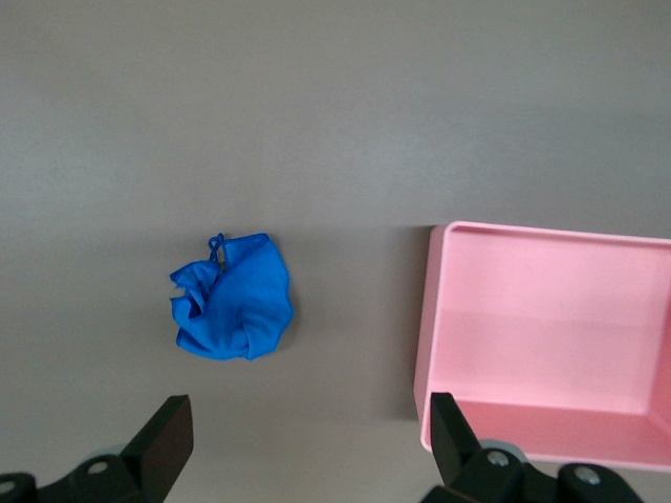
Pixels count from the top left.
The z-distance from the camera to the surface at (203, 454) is 540 millimetres.
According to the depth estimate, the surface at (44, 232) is 502 millimetres from the camera.
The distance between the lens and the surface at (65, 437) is 539 millimetres.
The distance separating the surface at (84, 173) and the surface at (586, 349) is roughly 662 millimetres.
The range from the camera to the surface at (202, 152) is 486 millimetres.
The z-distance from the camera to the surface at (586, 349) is 508 millimetres.
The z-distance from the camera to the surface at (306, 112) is 478 millimetres.
